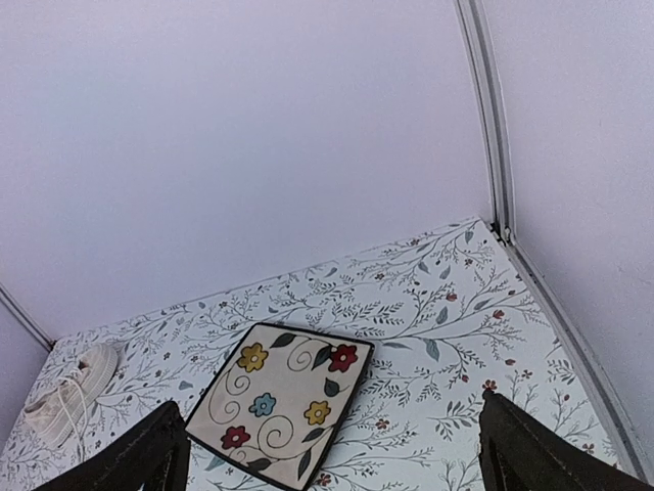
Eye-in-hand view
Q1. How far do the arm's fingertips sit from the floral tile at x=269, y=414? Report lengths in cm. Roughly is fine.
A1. 35 cm

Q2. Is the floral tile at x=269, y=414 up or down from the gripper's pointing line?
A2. down

